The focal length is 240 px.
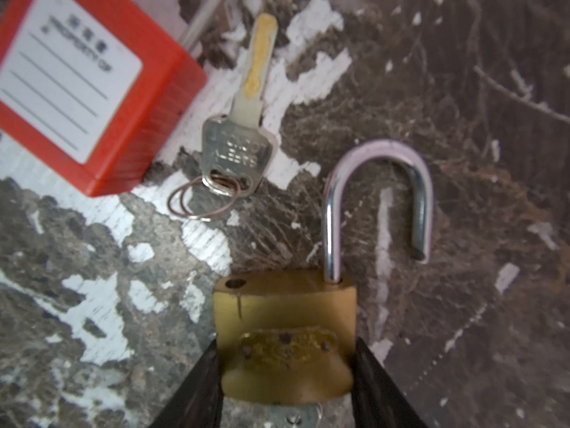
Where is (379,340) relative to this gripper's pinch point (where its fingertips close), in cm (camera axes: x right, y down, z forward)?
(3.9, -0.3, 0.2)

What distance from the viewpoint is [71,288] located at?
92 millimetres

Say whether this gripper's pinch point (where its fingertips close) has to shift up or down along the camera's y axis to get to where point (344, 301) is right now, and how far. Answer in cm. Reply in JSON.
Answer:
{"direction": "up", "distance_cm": 2.4}

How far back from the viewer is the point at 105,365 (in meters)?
0.099

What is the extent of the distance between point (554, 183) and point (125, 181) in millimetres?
145

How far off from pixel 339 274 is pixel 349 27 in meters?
0.074

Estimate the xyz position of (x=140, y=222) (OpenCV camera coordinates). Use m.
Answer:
(-0.052, 0.003, 0.087)

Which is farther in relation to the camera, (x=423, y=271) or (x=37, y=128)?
(x=423, y=271)

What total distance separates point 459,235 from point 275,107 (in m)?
0.079

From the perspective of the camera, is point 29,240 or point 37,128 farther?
point 29,240

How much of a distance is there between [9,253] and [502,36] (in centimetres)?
18.4

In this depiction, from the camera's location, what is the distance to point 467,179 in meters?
0.084

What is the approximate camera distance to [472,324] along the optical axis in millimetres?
95

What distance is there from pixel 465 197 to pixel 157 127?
0.104 meters

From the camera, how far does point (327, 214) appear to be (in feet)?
0.264

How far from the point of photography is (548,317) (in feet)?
0.309

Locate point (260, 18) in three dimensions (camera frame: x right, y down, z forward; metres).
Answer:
(-0.007, -0.055, 0.073)

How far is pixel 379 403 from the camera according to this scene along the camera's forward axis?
0.061 metres

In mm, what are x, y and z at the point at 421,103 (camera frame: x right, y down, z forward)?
(45, -34, 79)

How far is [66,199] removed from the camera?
0.086m

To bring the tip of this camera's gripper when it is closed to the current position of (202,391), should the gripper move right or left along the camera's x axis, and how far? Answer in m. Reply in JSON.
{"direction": "left", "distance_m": 0.023}

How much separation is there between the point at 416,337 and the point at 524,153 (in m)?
0.074

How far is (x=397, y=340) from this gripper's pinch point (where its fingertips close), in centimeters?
4.6

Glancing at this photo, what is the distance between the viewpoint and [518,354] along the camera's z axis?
3.85 inches

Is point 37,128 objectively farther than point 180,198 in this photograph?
No
